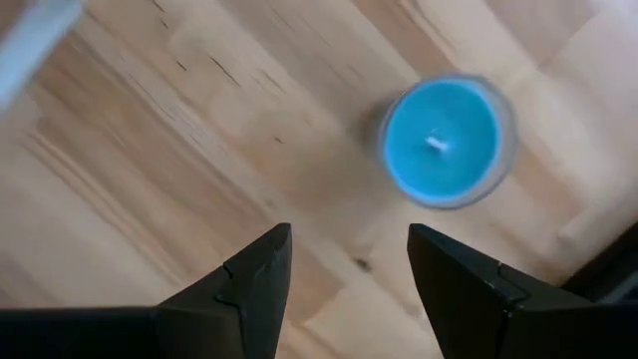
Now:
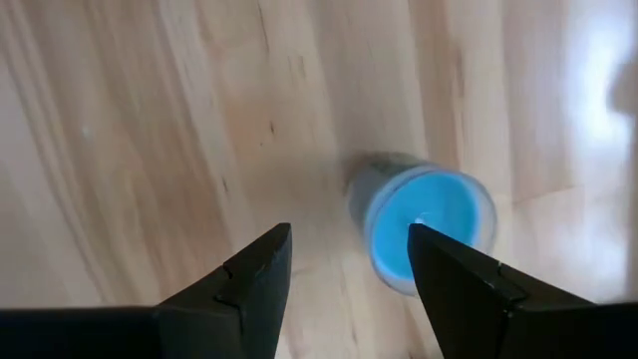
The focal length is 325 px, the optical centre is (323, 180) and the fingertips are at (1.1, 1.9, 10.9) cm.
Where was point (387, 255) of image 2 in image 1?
[417, 183]
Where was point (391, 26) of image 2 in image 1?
out of view
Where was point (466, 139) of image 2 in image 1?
[448, 42]
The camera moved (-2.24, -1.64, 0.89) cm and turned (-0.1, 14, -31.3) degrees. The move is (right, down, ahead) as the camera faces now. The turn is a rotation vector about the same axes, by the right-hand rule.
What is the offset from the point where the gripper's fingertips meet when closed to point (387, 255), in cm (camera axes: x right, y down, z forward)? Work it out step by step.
Match in image 1: (417, 183)
Lens distortion: small
Without the rotation = (417, 183) rotated by (0.1, -14, 31.3) degrees = (324, 208)
Parallax in x = 324 - 387 = -63 px
Pixels from centre = 324 - 323 = 1 px
Depth = (focal length * move right - pixels from centre * move ahead) / parallax = (325 * (-2.24) - 1 * 0.89) / (-63) = (-728 - 0.89) / (-63) = -728.89 / (-63) = 11.6 cm
Right of the camera = (x - centre x) * depth / focal length = (387 - 323) * 11.6 / 325 = 2.3 cm
Down from the camera = (y - centre y) * depth / focal length = (255 - 180) * 11.6 / 325 = 2.7 cm
From the fingertips = (right, down, depth) - fingertips = (2.3, 2.7, 11.6) - (1.1, 1.9, 10.9) = (1.2, 0.8, 0.7) cm
Between the fingers? maybe
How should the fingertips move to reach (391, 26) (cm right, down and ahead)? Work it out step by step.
Match in image 1: out of view, so can't triangulate
Estimated depth: about 14.3 cm
Right of the camera = (x - centre x) * depth / focal length = (391 - 323) * 14.3 / 325 = 3.0 cm
Down from the camera = (y - centre y) * depth / focal length = (26 - 180) * 14.3 / 325 = -6.8 cm
From the fingertips = (right, down, depth) - fingertips = (3.0, -6.8, 14.3) - (1.1, 1.9, 10.9) = (1.9, -8.7, 3.4) cm
Between the fingers? no
